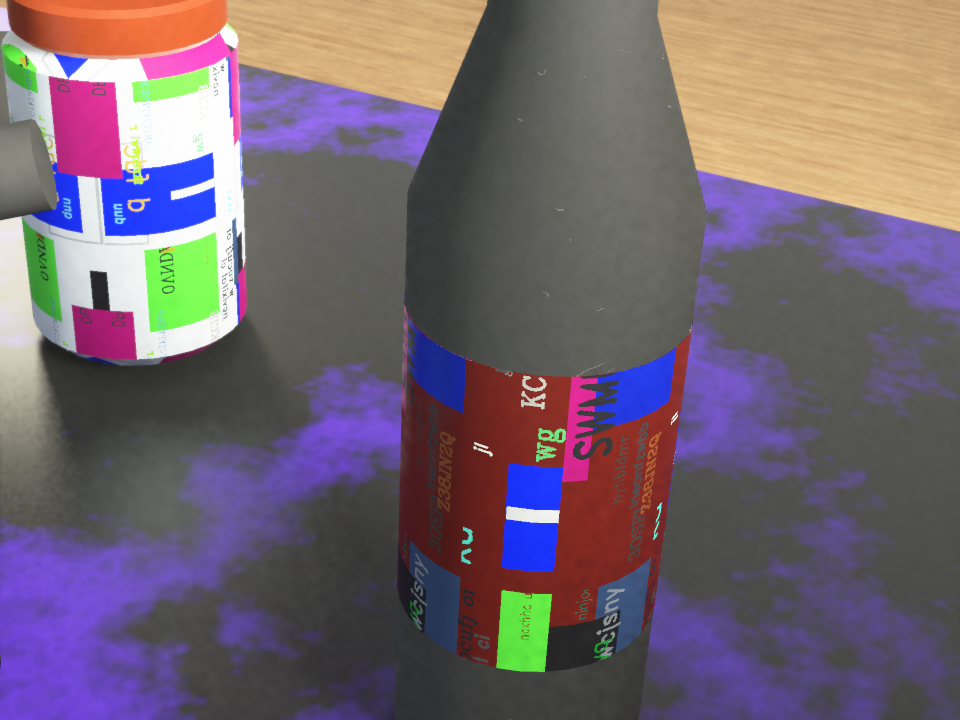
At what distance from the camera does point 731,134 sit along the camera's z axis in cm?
313.0

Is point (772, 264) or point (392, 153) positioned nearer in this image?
point (772, 264)

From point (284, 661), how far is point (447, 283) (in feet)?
0.457

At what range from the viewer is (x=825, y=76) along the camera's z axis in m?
3.447

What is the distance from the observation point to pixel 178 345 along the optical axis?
504mm

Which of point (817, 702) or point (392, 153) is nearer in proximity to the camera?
point (817, 702)

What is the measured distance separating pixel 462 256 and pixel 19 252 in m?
0.331

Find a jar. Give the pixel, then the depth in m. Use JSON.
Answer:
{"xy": [132, 173], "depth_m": 0.468}

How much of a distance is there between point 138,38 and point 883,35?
3.498m

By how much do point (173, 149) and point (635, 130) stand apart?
225mm

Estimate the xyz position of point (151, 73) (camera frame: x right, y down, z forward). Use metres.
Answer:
(-0.097, -0.085, 0.456)

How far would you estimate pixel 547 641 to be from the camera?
0.329 metres

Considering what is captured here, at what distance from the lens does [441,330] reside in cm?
30.1

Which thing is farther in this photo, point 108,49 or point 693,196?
point 108,49

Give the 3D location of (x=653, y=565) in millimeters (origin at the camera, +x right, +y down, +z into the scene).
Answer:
(38, 45, 339)

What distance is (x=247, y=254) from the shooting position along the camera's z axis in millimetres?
581

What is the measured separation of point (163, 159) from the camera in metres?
0.469

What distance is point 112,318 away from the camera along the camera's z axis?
0.493 m
